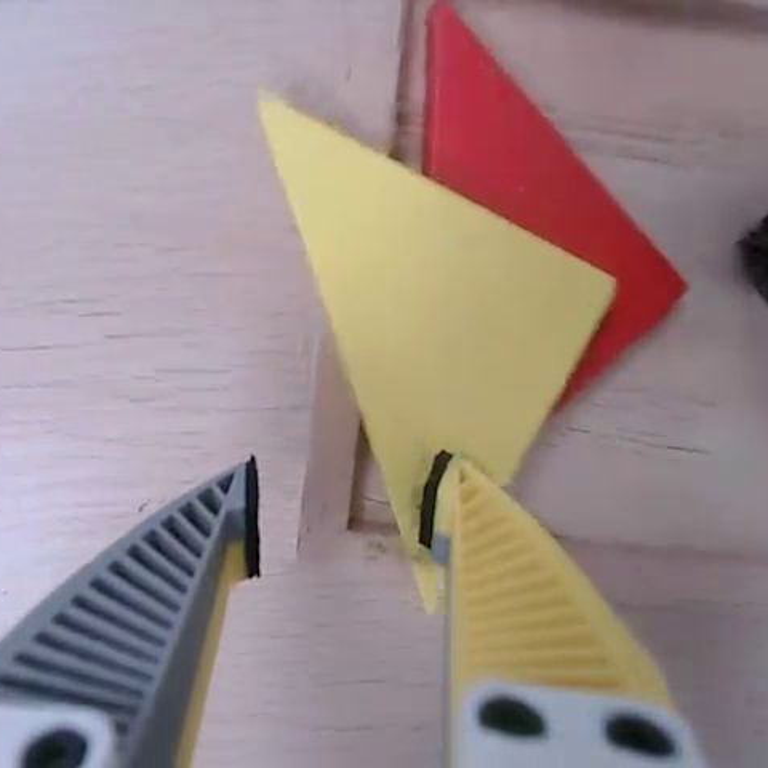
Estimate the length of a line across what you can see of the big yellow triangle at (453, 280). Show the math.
Physical size: about 4.3 cm
Opposite edges: (332, 323), (554, 246)
Size in the image = sqrt((554 - 332)^2 + (323 - 246)^2) = 235 px
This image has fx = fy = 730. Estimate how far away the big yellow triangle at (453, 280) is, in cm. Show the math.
Depth = focal length * physical size / size in the image = 730 * 4.3 / 235 = 13.4 cm
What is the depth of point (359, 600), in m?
0.151
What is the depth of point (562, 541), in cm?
15.1
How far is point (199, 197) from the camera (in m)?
0.138
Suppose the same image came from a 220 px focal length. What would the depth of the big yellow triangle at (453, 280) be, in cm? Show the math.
Depth = focal length * physical size / size in the image = 220 * 4.3 / 235 = 4.0 cm
